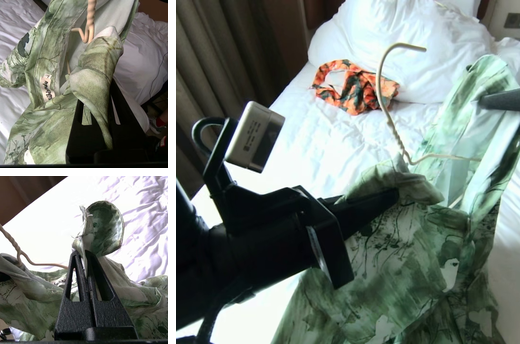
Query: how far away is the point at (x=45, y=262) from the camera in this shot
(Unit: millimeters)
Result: 568 mm.
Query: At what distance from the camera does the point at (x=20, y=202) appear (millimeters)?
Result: About 1505 mm from the camera.
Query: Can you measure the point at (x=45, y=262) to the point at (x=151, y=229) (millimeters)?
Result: I'd say 404 mm.
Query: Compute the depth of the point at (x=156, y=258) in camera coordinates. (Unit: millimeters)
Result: I'd say 511 mm.
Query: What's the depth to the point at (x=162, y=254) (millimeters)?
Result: I'd estimate 511 mm.
